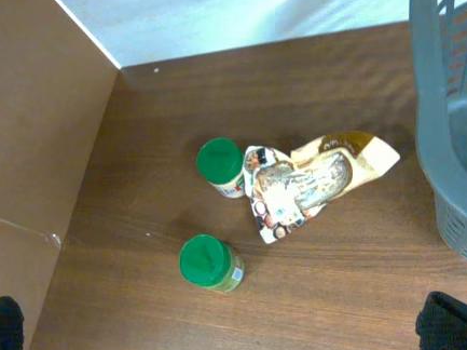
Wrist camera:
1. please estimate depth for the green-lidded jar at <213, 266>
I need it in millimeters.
Roughly 452mm from the viewpoint.
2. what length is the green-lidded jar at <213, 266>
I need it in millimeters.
Maybe 94mm.
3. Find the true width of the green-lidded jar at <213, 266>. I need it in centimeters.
Looks like 6cm.
